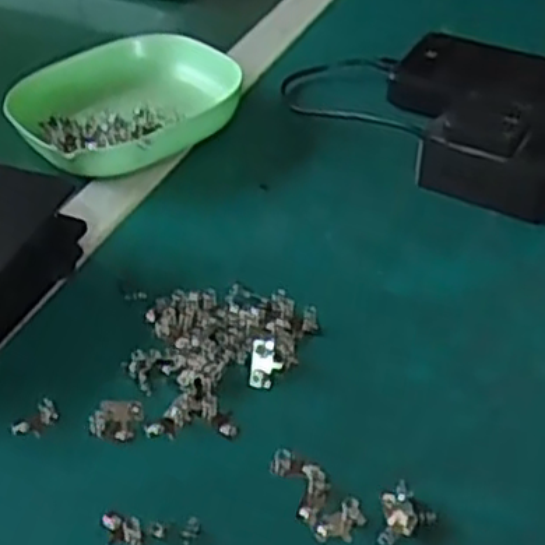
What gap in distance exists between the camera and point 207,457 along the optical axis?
397 mm

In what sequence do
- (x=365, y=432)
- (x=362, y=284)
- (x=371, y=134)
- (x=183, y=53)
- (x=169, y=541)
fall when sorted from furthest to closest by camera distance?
(x=183, y=53) > (x=371, y=134) > (x=362, y=284) > (x=365, y=432) > (x=169, y=541)

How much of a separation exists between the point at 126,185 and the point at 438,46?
0.234m

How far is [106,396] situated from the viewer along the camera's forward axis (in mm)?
414

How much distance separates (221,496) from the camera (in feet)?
1.252

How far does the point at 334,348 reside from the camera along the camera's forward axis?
17.52 inches

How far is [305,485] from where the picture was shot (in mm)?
385

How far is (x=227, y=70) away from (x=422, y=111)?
0.424 ft

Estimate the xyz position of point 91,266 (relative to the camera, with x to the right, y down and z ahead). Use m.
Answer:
(-0.096, -0.003, 0.481)

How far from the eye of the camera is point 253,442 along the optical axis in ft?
1.315

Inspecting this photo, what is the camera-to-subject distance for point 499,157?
1.677 feet

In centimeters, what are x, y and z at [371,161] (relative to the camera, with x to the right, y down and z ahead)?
(5.8, -6.6, 54.6)

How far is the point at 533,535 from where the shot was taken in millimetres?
368

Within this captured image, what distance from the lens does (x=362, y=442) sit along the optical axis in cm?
40.0

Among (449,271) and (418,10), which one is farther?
(418,10)

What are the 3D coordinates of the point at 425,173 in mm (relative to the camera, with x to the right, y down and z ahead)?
(88, -57, 534)

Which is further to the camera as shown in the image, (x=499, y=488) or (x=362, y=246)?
(x=362, y=246)

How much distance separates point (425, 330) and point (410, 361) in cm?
2.2

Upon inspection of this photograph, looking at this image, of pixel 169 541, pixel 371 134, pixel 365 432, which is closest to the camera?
pixel 169 541

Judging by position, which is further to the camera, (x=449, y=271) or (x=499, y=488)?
(x=449, y=271)

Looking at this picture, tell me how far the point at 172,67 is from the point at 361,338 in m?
0.262

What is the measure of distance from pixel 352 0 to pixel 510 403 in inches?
17.31

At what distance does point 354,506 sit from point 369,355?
0.290 feet
